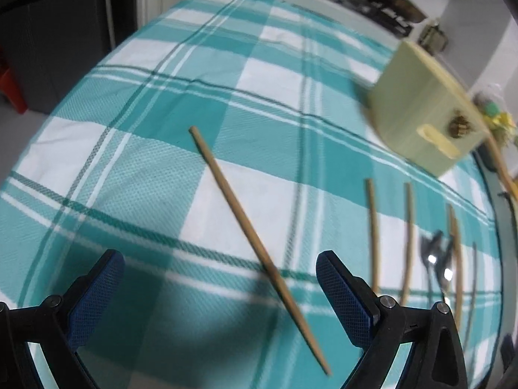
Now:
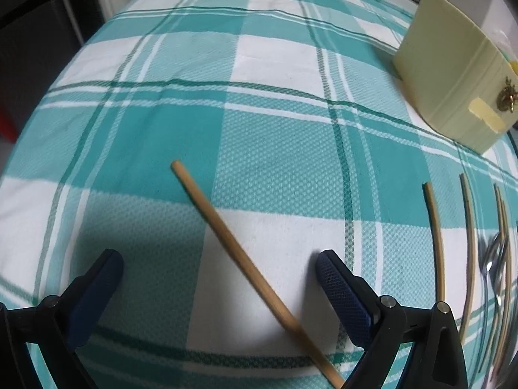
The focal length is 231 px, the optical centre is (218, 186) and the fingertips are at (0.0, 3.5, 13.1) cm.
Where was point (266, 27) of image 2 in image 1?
[269, 55]
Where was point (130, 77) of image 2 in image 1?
[166, 71]
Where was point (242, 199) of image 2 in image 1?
[230, 156]
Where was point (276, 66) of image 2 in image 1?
[269, 84]
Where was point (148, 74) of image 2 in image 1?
[180, 72]
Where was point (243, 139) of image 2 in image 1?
[237, 124]
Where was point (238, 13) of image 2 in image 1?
[251, 40]
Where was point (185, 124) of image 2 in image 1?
[201, 108]
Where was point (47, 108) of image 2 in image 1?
[98, 77]
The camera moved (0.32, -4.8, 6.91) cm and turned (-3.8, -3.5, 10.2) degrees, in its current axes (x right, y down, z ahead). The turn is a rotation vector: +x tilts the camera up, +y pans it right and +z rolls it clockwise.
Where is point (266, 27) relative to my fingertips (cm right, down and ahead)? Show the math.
Same point in image 1: (269, 55)
Lens distortion: too large to triangulate
Depth by eye ≈ 20.5 cm
Right of the camera ≈ 5.2 cm
Down from the camera ≈ -17.6 cm
Offset = (right, down, depth) − fingertips = (5.2, -17.6, 20.5) − (0.0, 3.5, 13.1) = (5.2, -21.1, 7.4) cm
Is that point where the fingertips would close? no
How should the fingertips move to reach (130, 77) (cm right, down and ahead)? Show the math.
Same point in image 1: (166, 71)
Lens distortion: large, but it mostly cancels out here
Without the rotation = (166, 71) rotated by (3.8, 3.5, -10.2) degrees = (158, 63)
Disparity in x = 158 − 130 = 28 px
Pixels from centre = 158 − 218 = -60 px
Depth = (focal length × move right − pixels from centre × move ahead) / disparity = (231 × 0.32 − (-60) × 6.91) / 28 = (73.92 − (-414.6)) / 28 = 488.52 / 28 = 17.4 cm
Right of the camera ≈ -7.8 cm
Down from the camera ≈ -9.5 cm
Offset = (right, down, depth) − fingertips = (-7.8, -9.5, 17.4) − (0.0, 3.5, 13.1) = (-7.8, -13.0, 4.3) cm
Is that point where the fingertips would close? no
